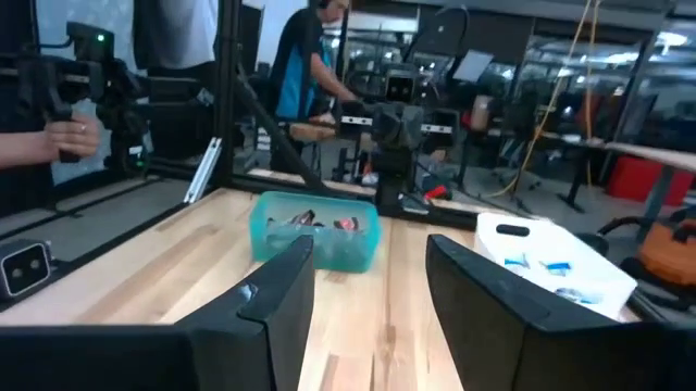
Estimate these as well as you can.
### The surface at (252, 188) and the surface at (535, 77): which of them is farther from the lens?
The surface at (535, 77) is deeper.

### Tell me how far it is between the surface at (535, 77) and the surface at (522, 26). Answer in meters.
approx 0.6 meters

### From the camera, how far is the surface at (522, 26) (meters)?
Roughly 3.8 meters from the viewpoint.

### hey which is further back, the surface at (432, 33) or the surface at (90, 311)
The surface at (432, 33) is further.

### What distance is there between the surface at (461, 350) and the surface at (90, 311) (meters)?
~0.4 meters

